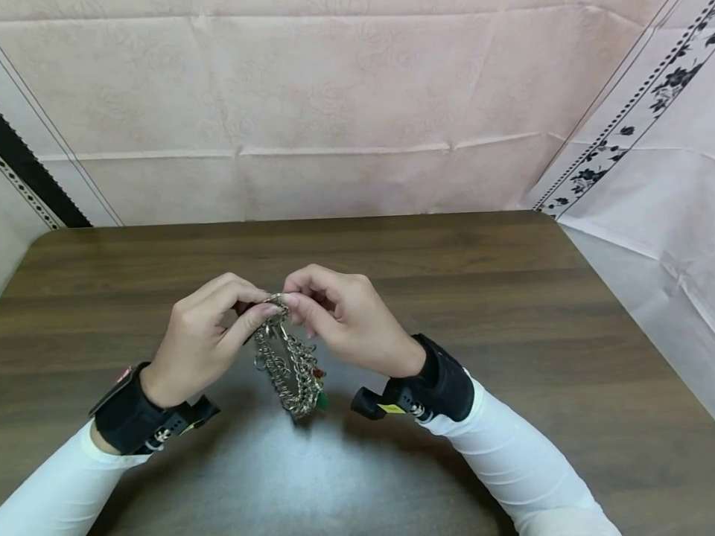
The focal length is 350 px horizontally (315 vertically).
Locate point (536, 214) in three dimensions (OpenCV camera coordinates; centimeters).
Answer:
(36.1, -12.1, 77.1)

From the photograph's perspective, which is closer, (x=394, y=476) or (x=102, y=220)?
(x=394, y=476)

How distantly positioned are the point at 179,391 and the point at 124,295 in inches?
13.66

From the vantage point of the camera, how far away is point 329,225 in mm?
705

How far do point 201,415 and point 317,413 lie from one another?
0.17 meters

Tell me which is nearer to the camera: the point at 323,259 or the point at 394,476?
the point at 394,476

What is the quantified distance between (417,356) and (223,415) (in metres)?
0.28

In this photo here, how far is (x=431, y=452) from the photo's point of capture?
0.44 m

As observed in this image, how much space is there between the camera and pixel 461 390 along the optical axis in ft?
0.99

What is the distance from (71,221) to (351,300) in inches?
24.66

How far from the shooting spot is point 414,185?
64.4 cm

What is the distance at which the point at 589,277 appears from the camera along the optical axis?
664 mm

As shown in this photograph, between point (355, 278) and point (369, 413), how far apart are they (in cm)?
14.8

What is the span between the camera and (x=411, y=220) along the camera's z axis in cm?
72.9

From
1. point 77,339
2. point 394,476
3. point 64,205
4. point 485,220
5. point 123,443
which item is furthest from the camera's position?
point 485,220

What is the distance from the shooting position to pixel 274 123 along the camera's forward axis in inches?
19.66

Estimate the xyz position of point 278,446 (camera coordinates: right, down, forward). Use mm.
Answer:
(-94, 237, 413)

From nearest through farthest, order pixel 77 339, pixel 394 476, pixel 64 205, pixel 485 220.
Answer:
pixel 394 476 → pixel 77 339 → pixel 64 205 → pixel 485 220

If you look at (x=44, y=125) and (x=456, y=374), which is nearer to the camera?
(x=456, y=374)

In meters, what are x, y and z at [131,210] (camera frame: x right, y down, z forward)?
(-0.413, -0.116, 0.602)

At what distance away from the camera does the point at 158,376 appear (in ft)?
0.90

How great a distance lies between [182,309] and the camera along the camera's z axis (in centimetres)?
26.9

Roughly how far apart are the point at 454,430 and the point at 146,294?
1.598 feet
